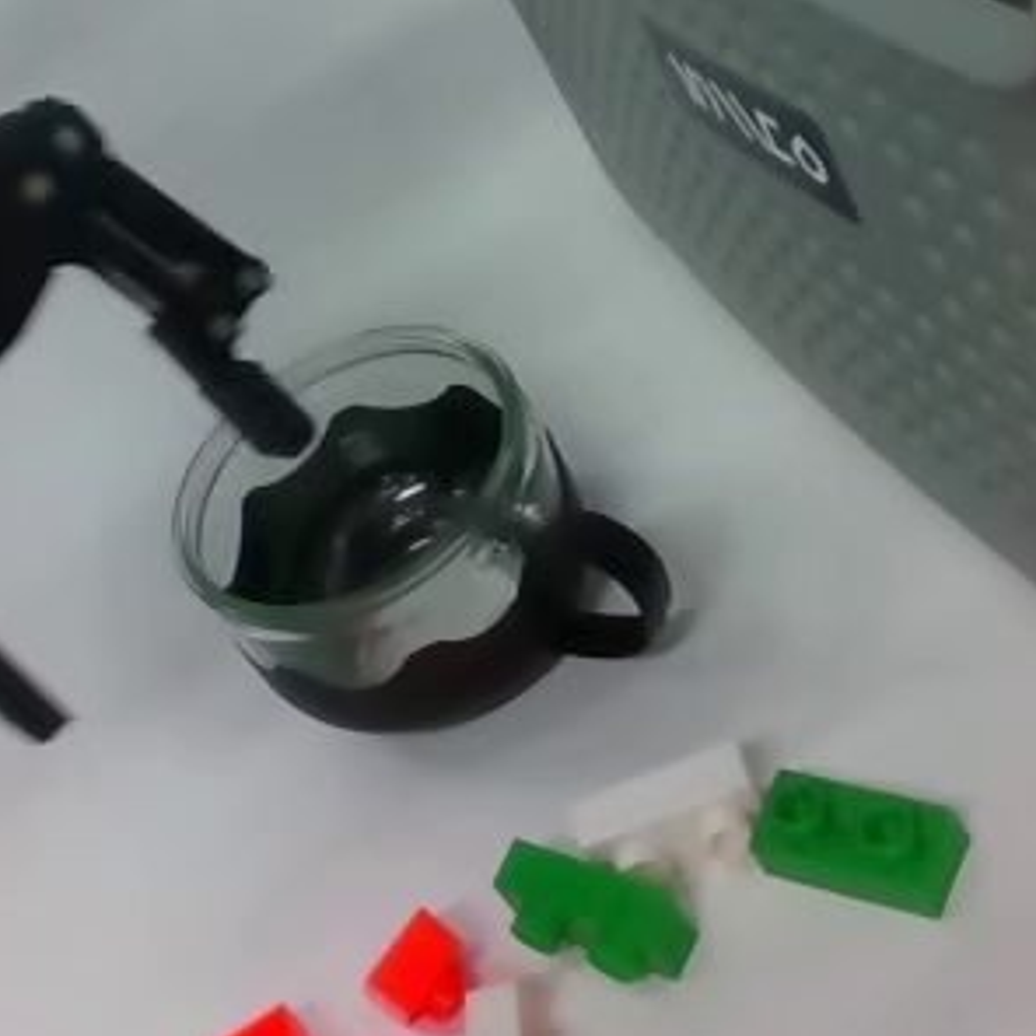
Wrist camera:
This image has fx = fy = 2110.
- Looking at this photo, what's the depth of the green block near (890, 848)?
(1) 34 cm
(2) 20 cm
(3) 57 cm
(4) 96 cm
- 1
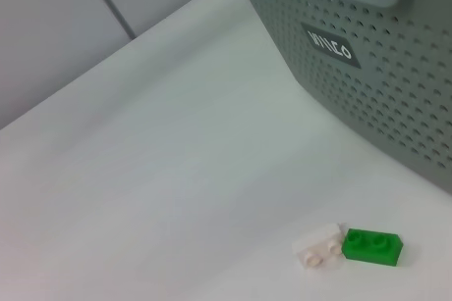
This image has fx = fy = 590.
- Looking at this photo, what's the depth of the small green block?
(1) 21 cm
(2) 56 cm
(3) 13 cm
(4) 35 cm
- 4
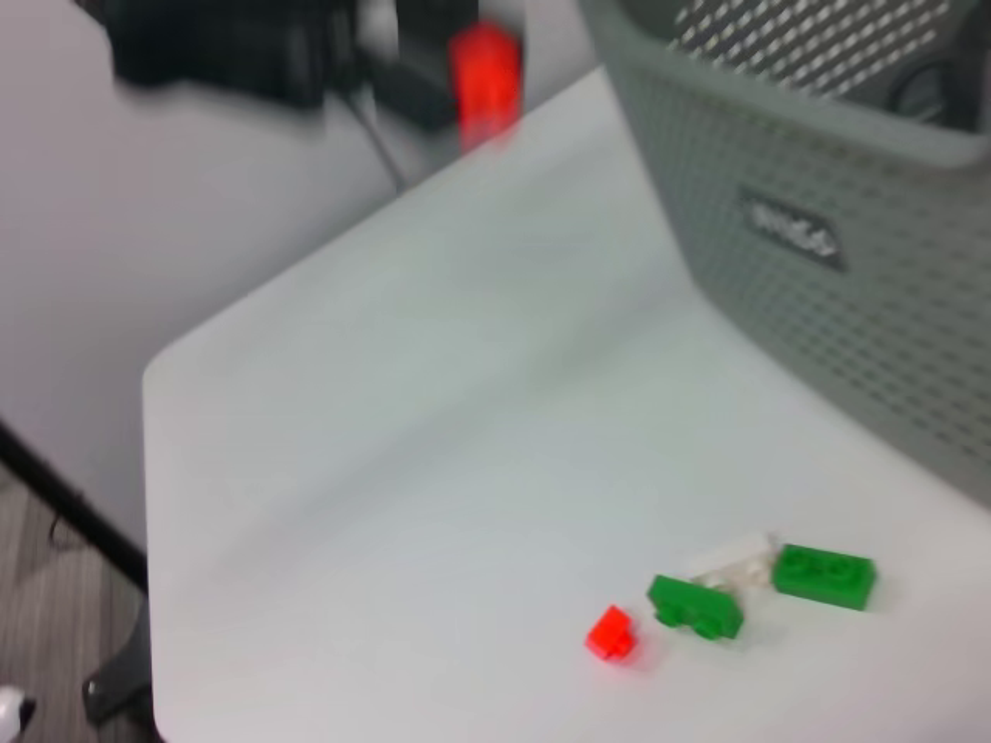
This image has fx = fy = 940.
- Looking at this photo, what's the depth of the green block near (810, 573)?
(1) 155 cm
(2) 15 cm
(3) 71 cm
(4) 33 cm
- 4
